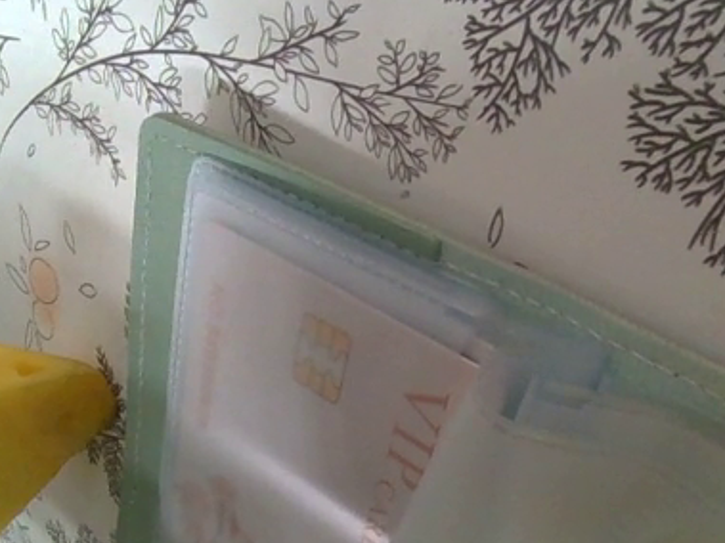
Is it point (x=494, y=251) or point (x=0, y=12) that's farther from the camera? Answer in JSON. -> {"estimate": "point (x=0, y=12)"}
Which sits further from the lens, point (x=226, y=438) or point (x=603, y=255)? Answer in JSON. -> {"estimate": "point (x=226, y=438)"}
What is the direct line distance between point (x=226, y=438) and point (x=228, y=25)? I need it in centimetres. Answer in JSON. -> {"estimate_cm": 6.7}
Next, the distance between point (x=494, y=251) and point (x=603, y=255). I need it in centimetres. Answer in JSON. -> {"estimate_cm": 1.5}
